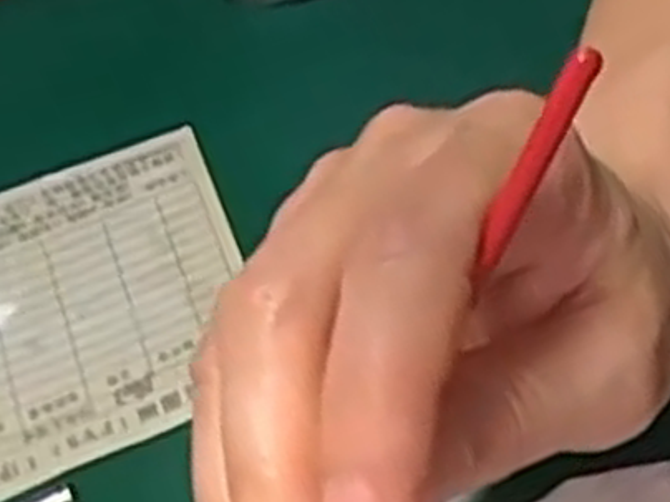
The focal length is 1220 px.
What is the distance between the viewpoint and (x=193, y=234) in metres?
0.34

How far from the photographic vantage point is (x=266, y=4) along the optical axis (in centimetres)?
37.9

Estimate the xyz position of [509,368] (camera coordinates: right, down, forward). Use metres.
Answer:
(0.027, 0.018, 0.183)

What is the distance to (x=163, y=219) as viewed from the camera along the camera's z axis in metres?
0.34

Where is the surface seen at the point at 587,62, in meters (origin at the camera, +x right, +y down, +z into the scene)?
(0.033, -0.025, 0.158)

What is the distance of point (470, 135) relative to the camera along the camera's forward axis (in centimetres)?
18.1

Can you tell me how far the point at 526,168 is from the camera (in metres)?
0.16

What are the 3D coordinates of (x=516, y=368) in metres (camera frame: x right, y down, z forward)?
(0.028, 0.018, 0.182)

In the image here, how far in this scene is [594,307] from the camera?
19.5cm

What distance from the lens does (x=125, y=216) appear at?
345mm

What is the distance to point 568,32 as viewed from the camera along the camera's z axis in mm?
394

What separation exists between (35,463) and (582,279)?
167 mm

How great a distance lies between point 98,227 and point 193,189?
0.087 ft

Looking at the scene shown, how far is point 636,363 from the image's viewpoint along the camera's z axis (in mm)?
187
